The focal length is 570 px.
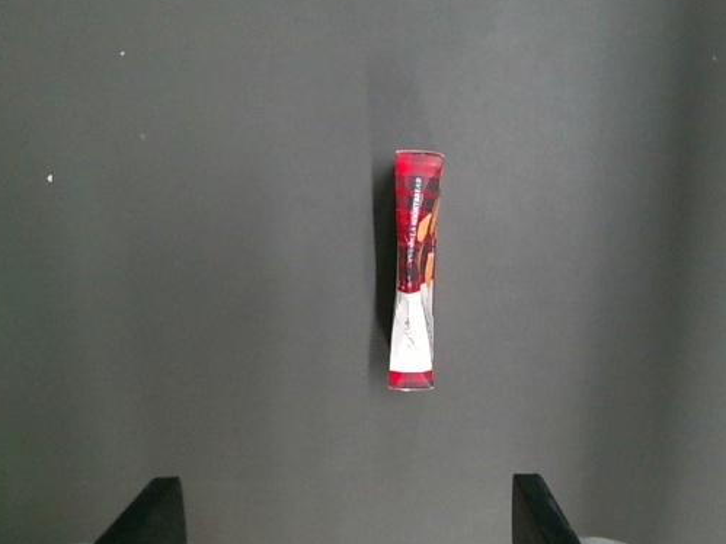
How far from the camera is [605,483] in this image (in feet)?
2.000

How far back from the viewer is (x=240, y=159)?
59.4 cm

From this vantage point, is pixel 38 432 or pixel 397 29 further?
pixel 38 432

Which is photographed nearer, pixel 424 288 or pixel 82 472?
pixel 424 288

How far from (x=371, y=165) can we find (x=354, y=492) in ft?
1.181

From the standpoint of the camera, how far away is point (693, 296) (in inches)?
23.03

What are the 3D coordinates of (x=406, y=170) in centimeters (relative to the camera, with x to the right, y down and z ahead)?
(3.7, -8.5, 48.3)

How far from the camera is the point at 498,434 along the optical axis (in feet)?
2.000

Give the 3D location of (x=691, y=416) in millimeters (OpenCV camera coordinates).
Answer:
(363, 159, 598)

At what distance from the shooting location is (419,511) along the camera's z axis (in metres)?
0.622

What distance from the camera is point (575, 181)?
580 mm

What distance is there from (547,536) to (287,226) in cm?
51.0

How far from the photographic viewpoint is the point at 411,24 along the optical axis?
0.573 meters

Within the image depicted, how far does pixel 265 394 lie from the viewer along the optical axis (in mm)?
617

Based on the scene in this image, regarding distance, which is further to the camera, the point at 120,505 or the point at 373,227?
the point at 120,505

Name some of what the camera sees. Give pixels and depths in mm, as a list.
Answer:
- red cookie box (413, 269): 486 mm

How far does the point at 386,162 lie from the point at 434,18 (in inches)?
5.85

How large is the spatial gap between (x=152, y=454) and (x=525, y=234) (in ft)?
1.562
